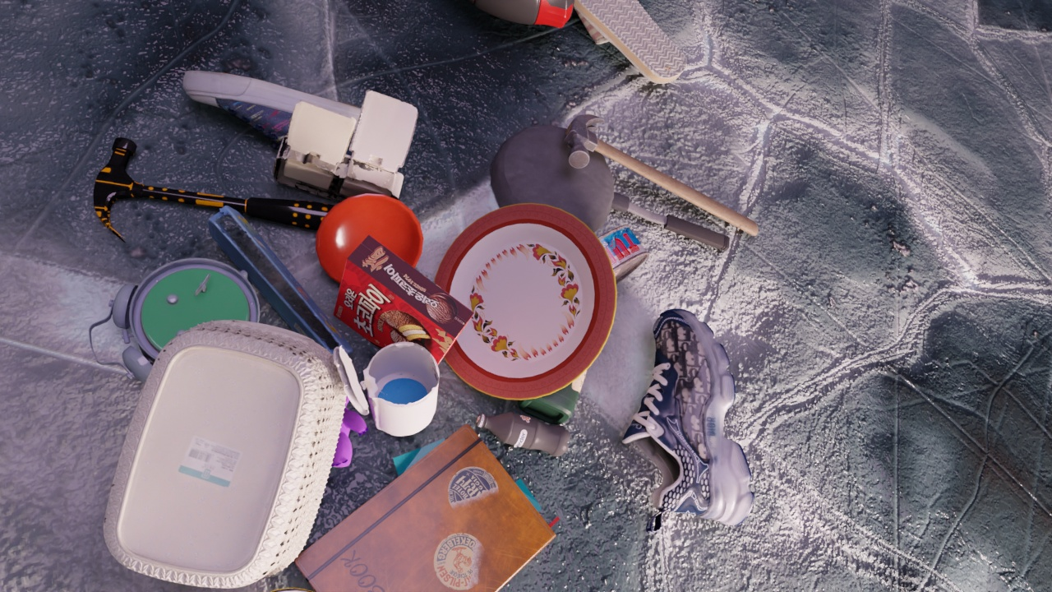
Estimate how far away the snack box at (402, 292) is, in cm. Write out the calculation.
Edges: (345, 262), (454, 342)
True size across the line of sight: about 14.7 cm
Size in the image = sqrt((454 - 345)^2 + (342 - 262)^2) = 135 px
Focal length: about 750 px
Distance = focal length * true size / size in the image = 750 * 14.7 / 135 = 81.7 cm
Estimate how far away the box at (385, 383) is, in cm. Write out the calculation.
Edges: (338, 374), (440, 374)
True size across the line of sight: about 10.5 cm
Size in the image = 440 - 338 = 102 px
Distance = focal length * true size / size in the image = 750 * 10.5 / 102 = 77.2 cm
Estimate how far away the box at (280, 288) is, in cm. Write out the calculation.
Edges: (220, 208), (348, 352)
True size across the line of sight: about 21.2 cm
Size in the image = sqrt((348 - 220)^2 + (352 - 208)^2) = 193 px
Distance = focal length * true size / size in the image = 750 * 21.2 / 193 = 82.4 cm
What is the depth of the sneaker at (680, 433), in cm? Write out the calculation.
Edges: (669, 309), (707, 519)
True size across the line of sight: about 25.9 cm
Size in the image = sqrt((707 - 669)^2 + (519 - 309)^2) = 213 px
Distance = focal length * true size / size in the image = 750 * 25.9 / 213 = 91.2 cm
